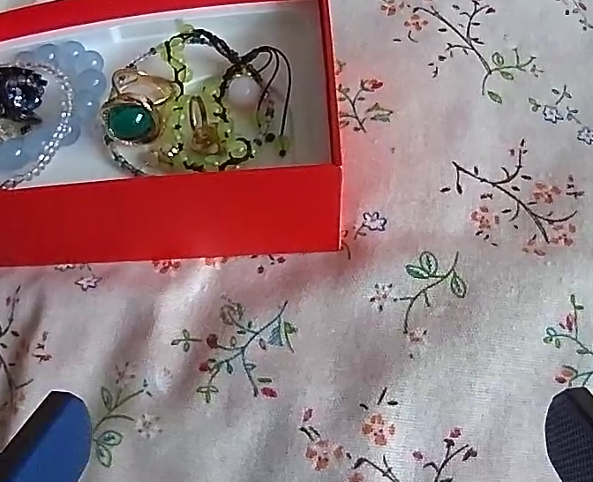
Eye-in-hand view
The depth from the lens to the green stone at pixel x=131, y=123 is 6.8 in.
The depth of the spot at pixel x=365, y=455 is 6.5 in.
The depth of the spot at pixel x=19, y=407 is 7.0 in.
